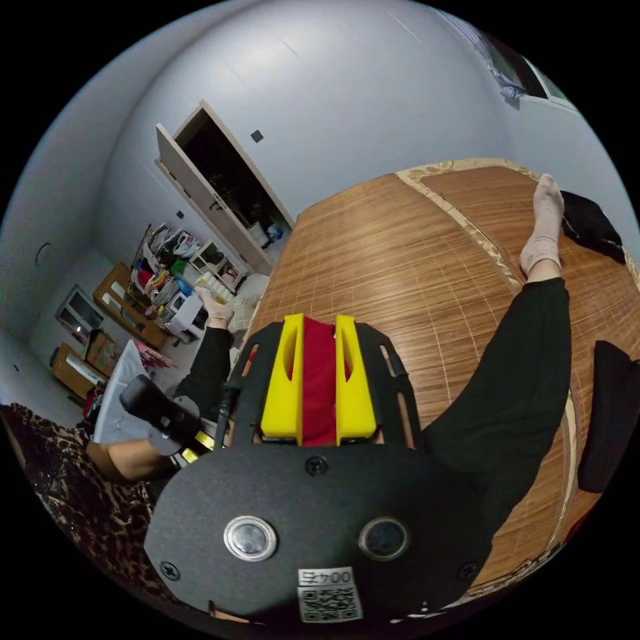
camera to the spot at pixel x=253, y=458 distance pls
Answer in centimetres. 4.5
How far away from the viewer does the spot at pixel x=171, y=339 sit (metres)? 3.272
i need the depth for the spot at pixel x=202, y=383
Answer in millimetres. 524
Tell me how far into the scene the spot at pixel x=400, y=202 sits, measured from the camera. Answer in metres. 0.739
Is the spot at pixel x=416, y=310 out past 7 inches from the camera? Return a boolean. True
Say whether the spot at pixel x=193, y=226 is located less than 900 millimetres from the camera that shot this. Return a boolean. False
